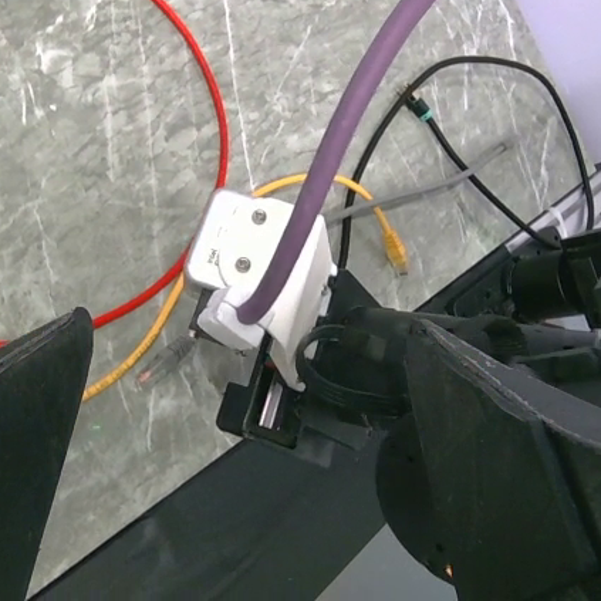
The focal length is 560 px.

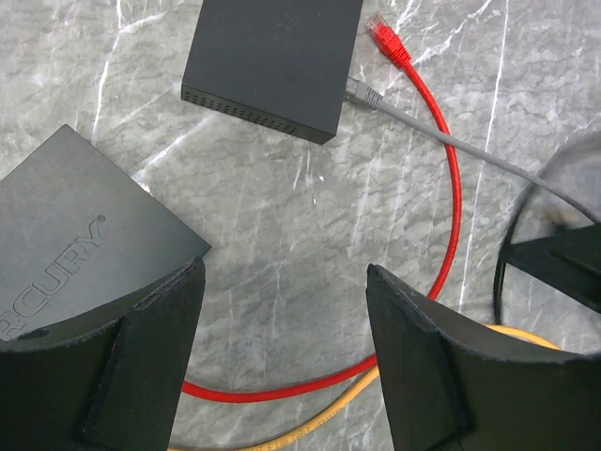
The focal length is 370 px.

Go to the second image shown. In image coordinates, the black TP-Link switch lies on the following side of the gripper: left.
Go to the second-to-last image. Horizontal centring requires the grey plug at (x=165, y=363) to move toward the right.
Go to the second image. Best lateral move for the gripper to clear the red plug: left.
